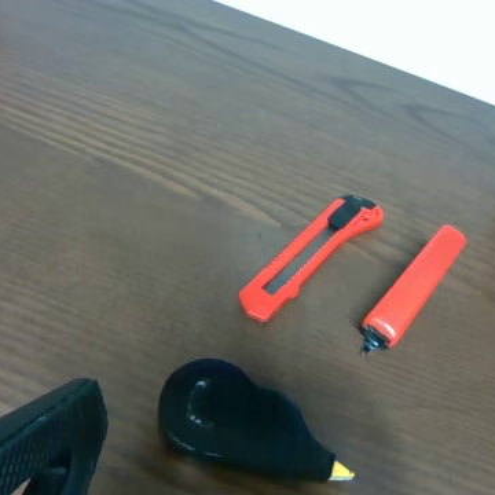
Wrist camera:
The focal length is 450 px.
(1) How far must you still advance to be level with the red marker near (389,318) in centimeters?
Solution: About 14.0cm
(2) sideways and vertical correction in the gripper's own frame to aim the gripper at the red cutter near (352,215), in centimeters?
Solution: 3.2cm right, 4.9cm down
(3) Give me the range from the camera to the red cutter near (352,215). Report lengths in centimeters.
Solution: About 32.6cm
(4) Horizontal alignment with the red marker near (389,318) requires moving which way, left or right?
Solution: Right
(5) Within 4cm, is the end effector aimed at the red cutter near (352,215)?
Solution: No
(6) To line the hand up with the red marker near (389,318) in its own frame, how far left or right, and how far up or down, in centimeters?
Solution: 4.6cm right, 7.5cm down
